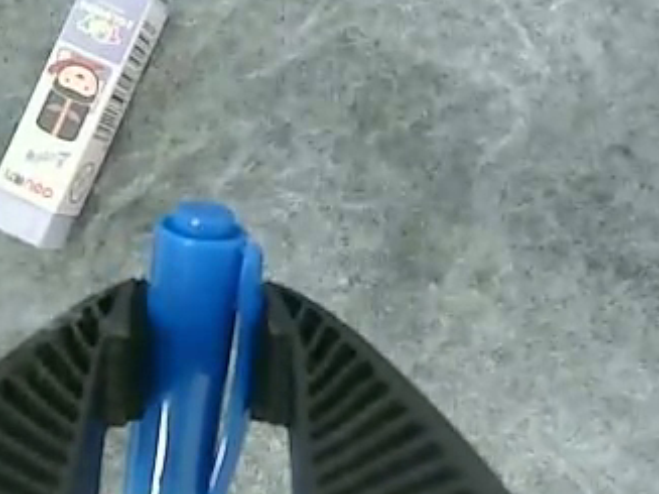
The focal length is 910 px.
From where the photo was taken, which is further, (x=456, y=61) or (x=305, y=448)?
(x=456, y=61)

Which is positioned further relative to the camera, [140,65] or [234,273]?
[140,65]

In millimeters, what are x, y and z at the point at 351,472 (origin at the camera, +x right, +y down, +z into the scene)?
(2, 23, 98)

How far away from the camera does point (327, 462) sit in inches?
3.91

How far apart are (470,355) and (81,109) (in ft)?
0.33

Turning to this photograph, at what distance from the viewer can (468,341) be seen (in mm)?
205

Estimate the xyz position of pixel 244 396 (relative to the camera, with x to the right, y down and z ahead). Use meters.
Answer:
(-0.012, 0.021, 0.129)

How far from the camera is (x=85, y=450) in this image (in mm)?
100

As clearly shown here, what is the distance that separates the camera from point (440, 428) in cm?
10.3

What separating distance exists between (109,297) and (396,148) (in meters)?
0.10

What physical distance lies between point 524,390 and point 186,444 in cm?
9.9

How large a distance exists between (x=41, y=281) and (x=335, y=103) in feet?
0.26

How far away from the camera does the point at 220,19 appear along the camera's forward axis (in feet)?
0.67

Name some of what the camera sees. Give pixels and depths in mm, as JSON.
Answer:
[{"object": "blue pen", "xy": [196, 238], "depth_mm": 122}, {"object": "eraser", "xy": [73, 103], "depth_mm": 191}]

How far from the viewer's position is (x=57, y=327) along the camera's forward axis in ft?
0.38

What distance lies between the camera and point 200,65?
0.674 feet

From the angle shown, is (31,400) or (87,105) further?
(87,105)

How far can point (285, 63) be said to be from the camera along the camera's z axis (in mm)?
205
